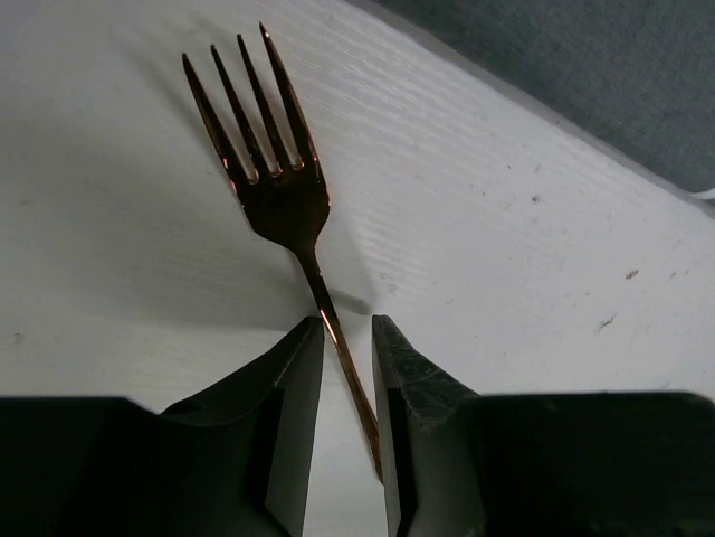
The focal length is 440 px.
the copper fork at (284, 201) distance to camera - 11.8 centimeters
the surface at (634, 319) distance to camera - 19.5 centimeters
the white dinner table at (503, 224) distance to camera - 14.3 centimeters
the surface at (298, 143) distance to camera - 11.0 centimeters
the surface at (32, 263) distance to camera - 10.9 centimeters
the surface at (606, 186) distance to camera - 14.5 centimeters
